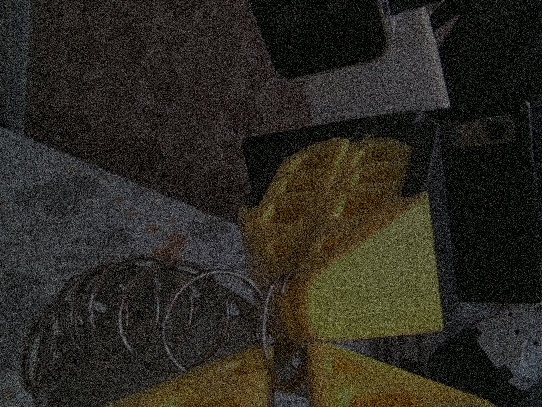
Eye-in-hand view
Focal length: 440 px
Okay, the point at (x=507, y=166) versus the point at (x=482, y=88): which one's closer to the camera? point at (x=507, y=166)
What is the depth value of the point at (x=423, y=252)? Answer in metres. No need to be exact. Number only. 0.10
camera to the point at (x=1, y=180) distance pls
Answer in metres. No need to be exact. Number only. 0.63
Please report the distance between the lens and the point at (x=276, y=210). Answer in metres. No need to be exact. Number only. 0.12
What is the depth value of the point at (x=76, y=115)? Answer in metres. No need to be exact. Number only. 0.77
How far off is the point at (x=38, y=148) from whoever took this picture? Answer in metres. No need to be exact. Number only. 0.72
